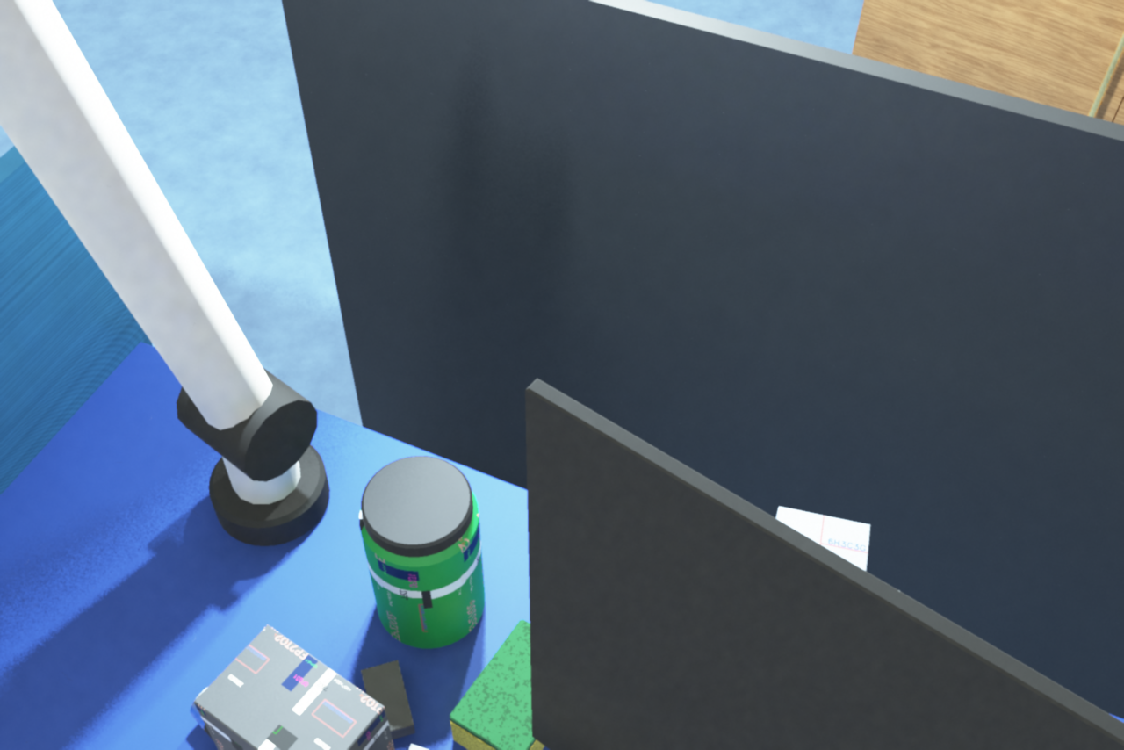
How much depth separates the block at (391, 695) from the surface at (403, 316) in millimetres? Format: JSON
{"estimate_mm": 596}
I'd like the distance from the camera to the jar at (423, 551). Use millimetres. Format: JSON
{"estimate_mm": 811}
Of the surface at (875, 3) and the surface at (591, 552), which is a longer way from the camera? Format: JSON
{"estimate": "surface at (875, 3)"}
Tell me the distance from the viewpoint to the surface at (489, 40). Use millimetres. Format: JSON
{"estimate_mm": 1104}
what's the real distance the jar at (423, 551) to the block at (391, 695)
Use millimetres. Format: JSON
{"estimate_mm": 135}
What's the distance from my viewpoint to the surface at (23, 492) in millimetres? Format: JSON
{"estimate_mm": 1005}
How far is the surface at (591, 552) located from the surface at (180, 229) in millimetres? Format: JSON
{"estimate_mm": 355}
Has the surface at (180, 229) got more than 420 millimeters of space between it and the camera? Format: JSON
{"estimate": true}
